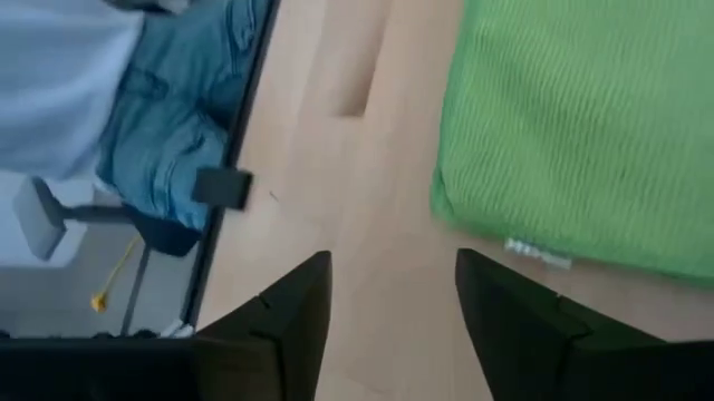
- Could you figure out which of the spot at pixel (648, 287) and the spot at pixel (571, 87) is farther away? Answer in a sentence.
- Measured from the camera, the farther of the spot at pixel (648, 287) and the spot at pixel (571, 87) is the spot at pixel (571, 87).
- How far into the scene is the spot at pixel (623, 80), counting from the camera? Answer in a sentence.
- The spot at pixel (623, 80) is at a depth of 4.8 inches.
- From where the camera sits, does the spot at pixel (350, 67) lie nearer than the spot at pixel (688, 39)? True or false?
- False
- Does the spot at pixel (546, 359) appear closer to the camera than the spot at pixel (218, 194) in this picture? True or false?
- True
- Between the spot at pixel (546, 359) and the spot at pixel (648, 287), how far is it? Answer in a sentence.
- Going straight from the spot at pixel (648, 287) to the spot at pixel (546, 359) covers 2.8 inches.
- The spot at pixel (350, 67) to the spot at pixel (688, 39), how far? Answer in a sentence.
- A string stretched from the spot at pixel (350, 67) to the spot at pixel (688, 39) would measure 5.5 inches.
